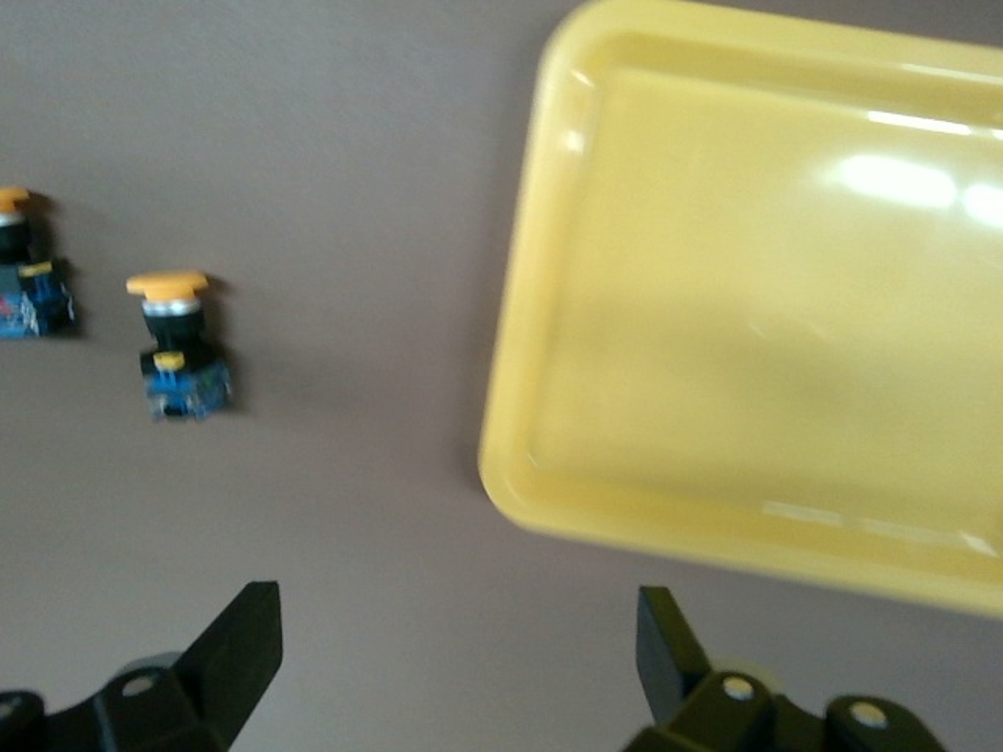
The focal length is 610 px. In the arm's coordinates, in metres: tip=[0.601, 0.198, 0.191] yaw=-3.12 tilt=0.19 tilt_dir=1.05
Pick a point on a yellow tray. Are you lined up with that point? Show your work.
Yellow tray: pixel (746, 376)
Spot straight below the gripper: (510, 409)
Gap right in the image ≈ 0.127 m
Gap up in the image ≈ 0.011 m
Image right, in the arm's axes = (cos(yaw), sin(yaw)) = (cos(-3.12), sin(-3.12)) = (-1.000, -0.022)
Image up, in the arm's axes = (-sin(yaw), cos(yaw)) = (0.022, -1.000)
Move = gap right × image right + gap up × image up = 0.127 × (-1.000, -0.022) + 0.011 × (0.022, -1.000) = (-0.127, -0.014) m
New position = tip + move = (0.601, 0.198) + (-0.127, -0.014) = (0.474, 0.184) m
Length of the move = √((-0.127)² + (-0.014)²) = 0.128 m
Lined up (within 0.02 m)? 0.128 ≥ 0.02, so no
